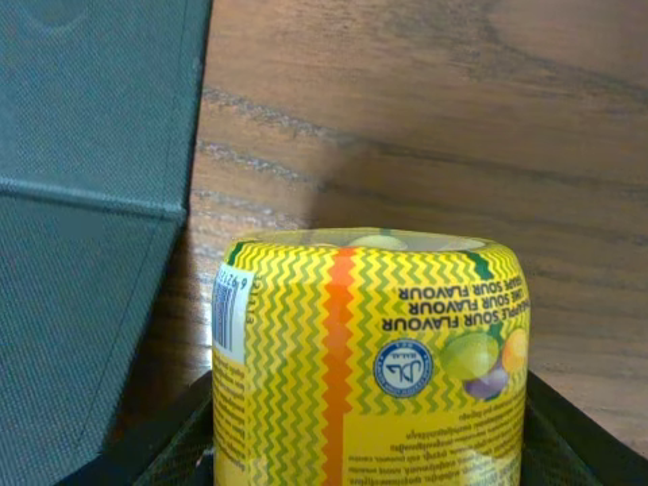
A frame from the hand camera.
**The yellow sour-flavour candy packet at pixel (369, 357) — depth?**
59 millimetres.

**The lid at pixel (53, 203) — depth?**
114 millimetres.

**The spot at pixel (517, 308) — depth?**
66 millimetres.

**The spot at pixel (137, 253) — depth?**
110 millimetres.

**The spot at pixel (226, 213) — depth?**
115 millimetres.

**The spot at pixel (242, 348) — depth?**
66 millimetres.

